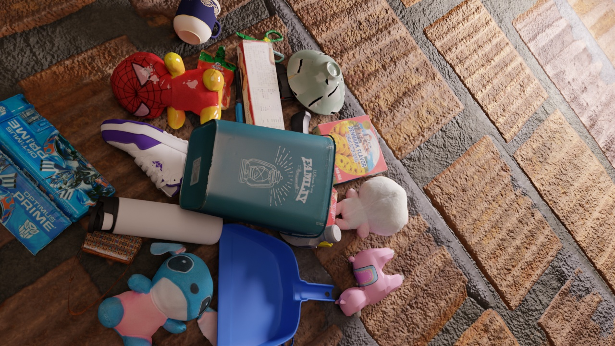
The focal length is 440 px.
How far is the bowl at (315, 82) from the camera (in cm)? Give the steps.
Edge pixels: (315, 50), (315, 113)
Real size across the line of sight ≈ 14.6 cm
Size in the image = 113 − 50 = 63 px
Depth = focal length × real size / size in the image = 440 × 14.6 / 63 = 102.0 cm
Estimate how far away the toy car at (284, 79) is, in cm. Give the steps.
Edge pixels: (281, 63), (287, 98)
Real size across the line of sight ≈ 8.2 cm
Size in the image = √((287 − 281)² + (98 − 63)²) = 36 px
Depth = focal length × real size / size in the image = 440 × 8.2 / 36 = 100.2 cm
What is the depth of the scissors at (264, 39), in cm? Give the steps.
Edge pixels: (236, 32), (280, 62)
Real size across the line of sight ≈ 12.4 cm
Size in the image = √((280 − 236)² + (62 − 32)²) = 53 px
Depth = focal length × real size / size in the image = 440 × 12.4 / 53 = 102.9 cm
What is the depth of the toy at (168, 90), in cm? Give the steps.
Edge pixels: (110, 76), (221, 113)
Real size across the line of sight ≈ 22.7 cm
Size in the image = √((221 − 110)² + (113 − 76)²) = 117 px
Depth = focal length × real size / size in the image = 440 × 22.7 / 117 = 85.4 cm
